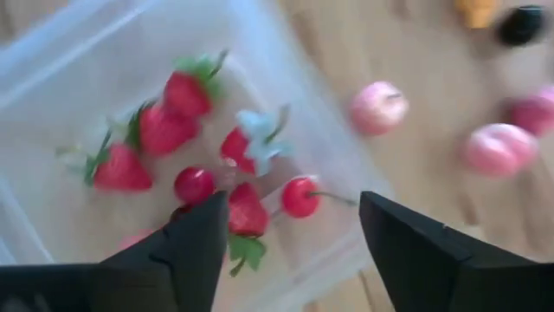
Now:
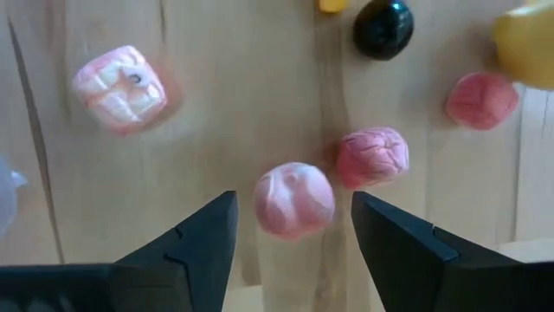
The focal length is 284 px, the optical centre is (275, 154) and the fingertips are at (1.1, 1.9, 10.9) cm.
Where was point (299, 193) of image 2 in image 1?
[507, 139]
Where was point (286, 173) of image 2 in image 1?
[491, 132]
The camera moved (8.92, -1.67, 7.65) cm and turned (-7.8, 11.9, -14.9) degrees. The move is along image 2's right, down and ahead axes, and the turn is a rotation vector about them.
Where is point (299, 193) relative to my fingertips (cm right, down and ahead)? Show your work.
Same point in image 1: (507, 139)
Lens distortion: small
With the camera's turn undone = (507, 139) rotated by (7.8, -11.9, 14.9) degrees = (424, 151)
Parallax in x = 424 - 299 = 125 px
Pixels from centre = 424 - 275 = 149 px
Depth = (focal length · move right - pixels from centre · move ahead) / parallax = (284 · 8.92 - 149 · 7.65) / 125 = (2533.28 - 1139.85) / 125 = 1393.43 / 125 = 11.1 cm
Right of the camera = (x - centre x) · depth / focal length = (299 - 275) · 11.1 / 284 = 0.9 cm
Down from the camera = (y - centre y) · depth / focal length = (193 - 154) · 11.1 / 284 = 1.5 cm
Offset = (right, down, depth) - fingertips = (0.9, 1.5, 11.1) - (1.1, 1.9, 10.9) = (-0.2, -0.4, 0.2) cm
Would closing now pinch that exact spot? yes
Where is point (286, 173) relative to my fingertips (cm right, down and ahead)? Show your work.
Same point in image 1: (491, 132)
Lens distortion: small
With the camera's turn undone = (491, 132) rotated by (7.8, -11.9, 14.9) degrees = (414, 141)
Parallax in x = 414 - 286 = 128 px
Pixels from centre = 414 - 275 = 139 px
Depth = (focal length · move right - pixels from centre · move ahead) / parallax = (284 · 8.92 - 139 · 7.65) / 128 = (2533.28 - 1063.35) / 128 = 1469.93 / 128 = 11.5 cm
Right of the camera = (x - centre x) · depth / focal length = (286 - 275) · 11.5 / 284 = 0.4 cm
Down from the camera = (y - centre y) · depth / focal length = (173 - 154) · 11.5 / 284 = 0.8 cm
Offset = (right, down, depth) - fingertips = (0.4, 0.8, 11.5) - (1.1, 1.9, 10.9) = (-0.7, -1.1, 0.6) cm
Would closing now pinch that exact spot? maybe
